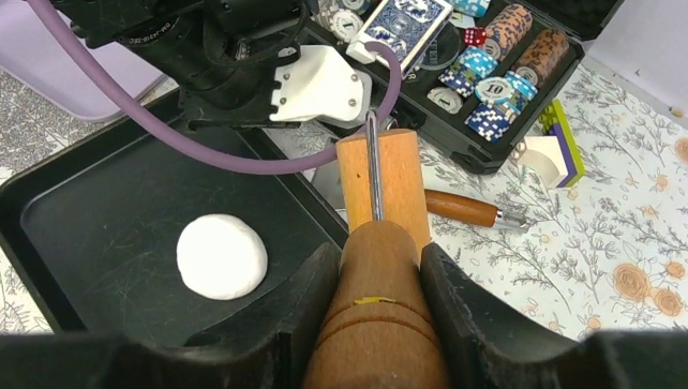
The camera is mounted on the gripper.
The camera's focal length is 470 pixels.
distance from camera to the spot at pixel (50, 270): 42.9 cm
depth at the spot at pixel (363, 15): 51.0 cm
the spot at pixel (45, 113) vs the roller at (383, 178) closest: The roller at (383, 178)
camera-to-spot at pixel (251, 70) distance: 34.6 cm
